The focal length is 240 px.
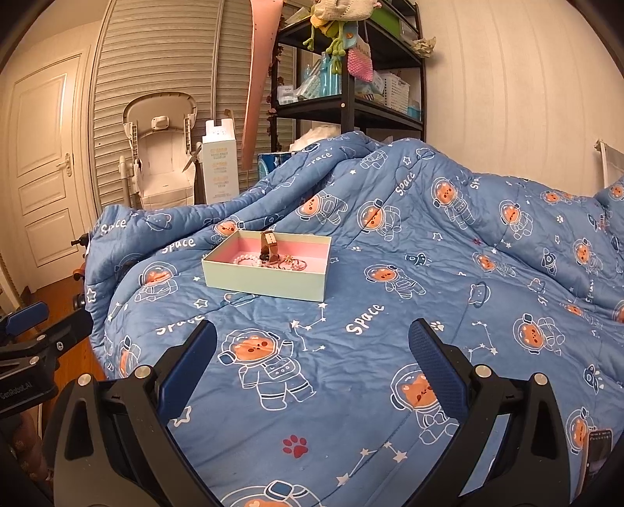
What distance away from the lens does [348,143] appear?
0.659m

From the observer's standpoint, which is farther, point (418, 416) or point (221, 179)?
point (221, 179)

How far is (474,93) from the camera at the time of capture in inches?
35.76

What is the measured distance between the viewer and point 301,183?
56.1 cm

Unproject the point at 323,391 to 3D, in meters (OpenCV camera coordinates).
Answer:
(0.012, 0.139, 0.209)

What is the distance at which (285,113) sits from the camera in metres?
0.996

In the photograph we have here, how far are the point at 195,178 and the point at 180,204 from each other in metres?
0.179

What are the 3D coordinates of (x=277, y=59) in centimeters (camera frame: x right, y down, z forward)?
(-17.1, -95.7, 90.4)

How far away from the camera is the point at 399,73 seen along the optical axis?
1.174m

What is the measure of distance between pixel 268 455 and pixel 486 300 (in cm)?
37.9

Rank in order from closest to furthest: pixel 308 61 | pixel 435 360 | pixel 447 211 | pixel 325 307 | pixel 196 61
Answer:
pixel 435 360
pixel 325 307
pixel 447 211
pixel 196 61
pixel 308 61

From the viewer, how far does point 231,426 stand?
0.159 metres

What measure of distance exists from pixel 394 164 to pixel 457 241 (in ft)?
0.778

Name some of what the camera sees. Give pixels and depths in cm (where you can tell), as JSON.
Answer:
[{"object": "pearl bracelet", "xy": [245, 257]}, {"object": "blue quilt", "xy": [428, 250], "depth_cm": 48.9}]

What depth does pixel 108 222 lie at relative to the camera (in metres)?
0.358

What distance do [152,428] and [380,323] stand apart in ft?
0.987

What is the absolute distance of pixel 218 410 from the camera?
6.82 inches

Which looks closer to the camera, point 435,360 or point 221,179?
point 435,360
